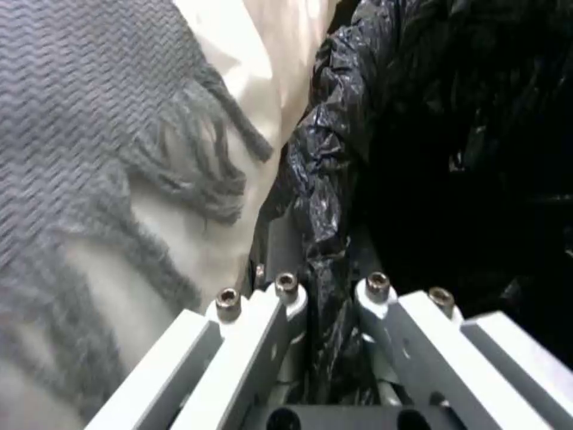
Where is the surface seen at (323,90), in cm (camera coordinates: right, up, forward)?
(1.6, 3.9, 12.4)

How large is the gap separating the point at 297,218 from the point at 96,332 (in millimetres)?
122

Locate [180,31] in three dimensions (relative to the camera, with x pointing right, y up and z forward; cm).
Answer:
(-8.5, 10.8, 23.2)

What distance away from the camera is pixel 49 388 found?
13.3cm

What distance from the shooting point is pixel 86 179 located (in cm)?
16.4

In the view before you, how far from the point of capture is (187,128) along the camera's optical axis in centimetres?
22.1

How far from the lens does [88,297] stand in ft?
0.503

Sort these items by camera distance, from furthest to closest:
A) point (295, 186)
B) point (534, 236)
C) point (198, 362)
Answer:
point (534, 236) > point (295, 186) > point (198, 362)

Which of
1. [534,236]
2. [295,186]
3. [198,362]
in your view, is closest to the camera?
[198,362]

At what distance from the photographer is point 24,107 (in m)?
0.150

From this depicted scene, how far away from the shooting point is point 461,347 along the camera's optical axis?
6.7 centimetres

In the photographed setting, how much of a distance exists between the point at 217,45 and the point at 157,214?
13.4 centimetres

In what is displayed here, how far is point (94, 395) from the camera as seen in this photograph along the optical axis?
14.5 centimetres

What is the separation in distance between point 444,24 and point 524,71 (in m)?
0.054

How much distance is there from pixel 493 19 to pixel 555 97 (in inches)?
1.96

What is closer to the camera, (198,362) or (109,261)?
(198,362)

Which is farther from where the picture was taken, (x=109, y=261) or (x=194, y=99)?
(x=194, y=99)

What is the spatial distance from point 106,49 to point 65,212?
8.7 cm

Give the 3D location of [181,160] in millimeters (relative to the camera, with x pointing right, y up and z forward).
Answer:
(-77, 28, 213)

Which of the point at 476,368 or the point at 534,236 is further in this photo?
the point at 534,236

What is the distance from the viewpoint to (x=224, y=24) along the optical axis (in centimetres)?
27.4

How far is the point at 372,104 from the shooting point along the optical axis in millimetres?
126

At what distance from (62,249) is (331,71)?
0.149m
